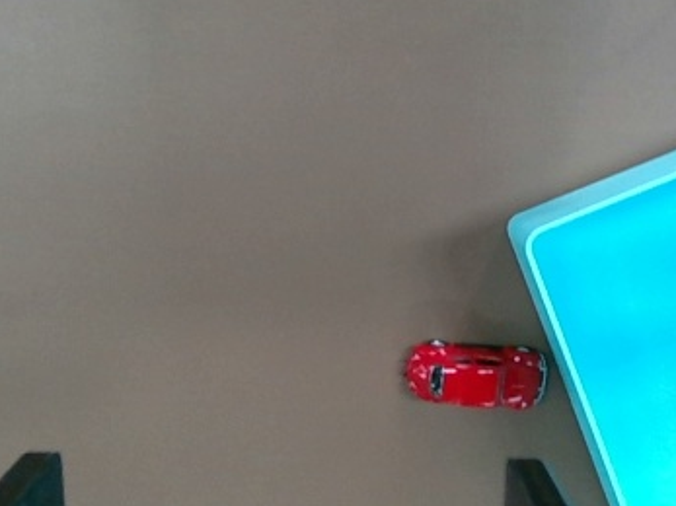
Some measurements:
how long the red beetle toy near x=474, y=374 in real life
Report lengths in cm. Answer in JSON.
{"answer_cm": 11.2}
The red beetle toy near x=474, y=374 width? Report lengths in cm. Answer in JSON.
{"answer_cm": 4.7}
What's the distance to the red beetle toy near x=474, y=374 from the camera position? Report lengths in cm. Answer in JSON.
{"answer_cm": 57.4}
